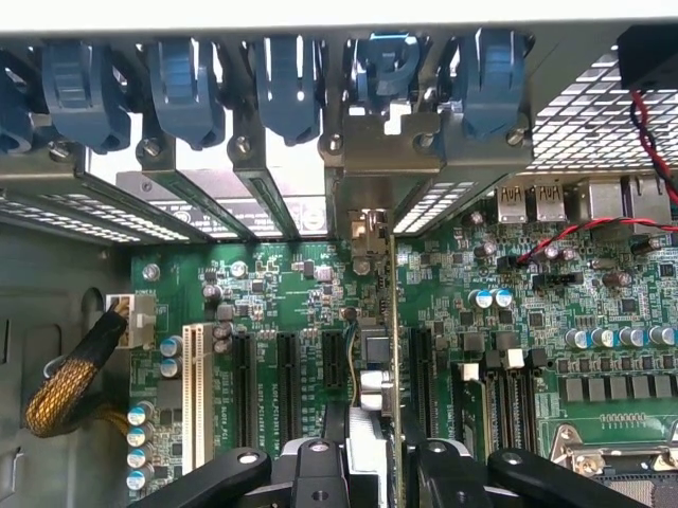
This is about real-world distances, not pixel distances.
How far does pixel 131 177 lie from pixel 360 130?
5.9 cm

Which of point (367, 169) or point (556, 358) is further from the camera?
point (556, 358)

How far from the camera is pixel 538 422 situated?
0.634ft

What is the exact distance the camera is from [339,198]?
11.8 centimetres

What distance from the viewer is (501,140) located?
0.308ft

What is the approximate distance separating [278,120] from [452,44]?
38 millimetres

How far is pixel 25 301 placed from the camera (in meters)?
0.141

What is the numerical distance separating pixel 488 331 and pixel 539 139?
0.319ft

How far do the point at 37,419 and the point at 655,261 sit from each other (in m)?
0.264

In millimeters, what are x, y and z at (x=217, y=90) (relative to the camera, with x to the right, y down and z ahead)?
(-25, -35, 86)

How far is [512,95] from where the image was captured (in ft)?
0.268

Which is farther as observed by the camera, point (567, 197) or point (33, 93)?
point (567, 197)

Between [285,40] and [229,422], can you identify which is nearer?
[285,40]

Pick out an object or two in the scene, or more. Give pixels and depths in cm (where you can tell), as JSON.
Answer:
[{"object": "gpu", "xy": [372, 365]}, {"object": "green motherboard", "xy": [285, 285], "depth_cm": 19.8}, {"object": "blue clips", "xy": [185, 90], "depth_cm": 7.9}, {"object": "braided cable", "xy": [68, 381]}]

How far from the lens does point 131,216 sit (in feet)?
0.447

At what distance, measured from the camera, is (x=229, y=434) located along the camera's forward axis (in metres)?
0.190

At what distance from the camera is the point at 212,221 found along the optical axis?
0.514ft

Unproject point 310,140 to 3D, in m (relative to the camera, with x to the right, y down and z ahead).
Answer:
(-0.006, -0.025, 0.089)
